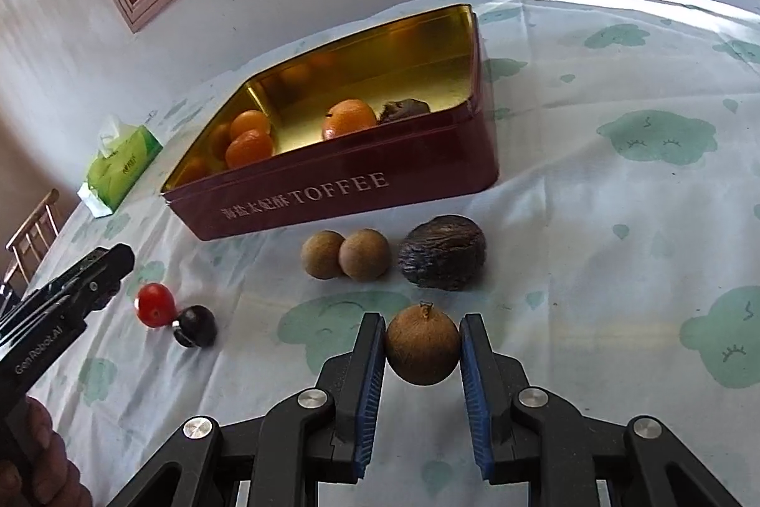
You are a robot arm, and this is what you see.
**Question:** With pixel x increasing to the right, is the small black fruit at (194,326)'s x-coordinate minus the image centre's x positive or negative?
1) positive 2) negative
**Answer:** 2)

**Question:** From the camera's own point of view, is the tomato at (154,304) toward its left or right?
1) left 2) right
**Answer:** 1)

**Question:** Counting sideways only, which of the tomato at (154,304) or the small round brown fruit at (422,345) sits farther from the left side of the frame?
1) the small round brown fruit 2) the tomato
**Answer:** 1)

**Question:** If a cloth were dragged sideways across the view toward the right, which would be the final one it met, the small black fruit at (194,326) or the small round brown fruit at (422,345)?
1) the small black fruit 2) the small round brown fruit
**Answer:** 2)

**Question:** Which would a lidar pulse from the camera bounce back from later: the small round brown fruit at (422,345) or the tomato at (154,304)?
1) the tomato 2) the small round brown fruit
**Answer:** 1)

